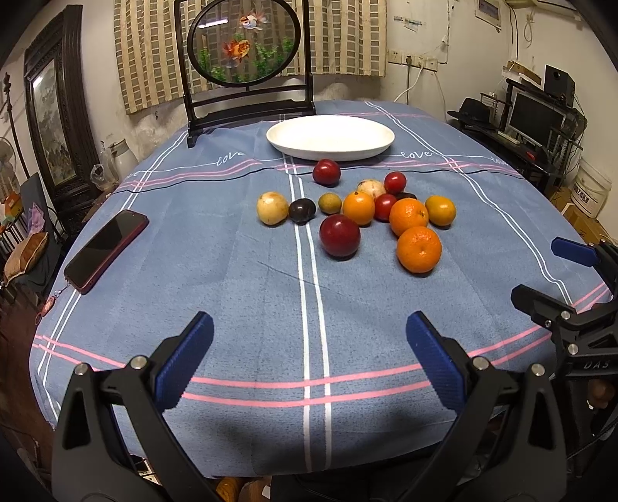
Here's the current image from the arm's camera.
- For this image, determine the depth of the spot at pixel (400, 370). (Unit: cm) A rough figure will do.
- 14 cm.
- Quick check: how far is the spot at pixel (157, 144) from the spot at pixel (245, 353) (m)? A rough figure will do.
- 1.46 m.
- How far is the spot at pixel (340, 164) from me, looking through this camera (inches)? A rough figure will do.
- 15 in.
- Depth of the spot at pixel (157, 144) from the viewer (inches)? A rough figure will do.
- 44 in.
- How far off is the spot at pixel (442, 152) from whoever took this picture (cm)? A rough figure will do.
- 42 cm.
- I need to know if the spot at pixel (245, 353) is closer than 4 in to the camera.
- No.
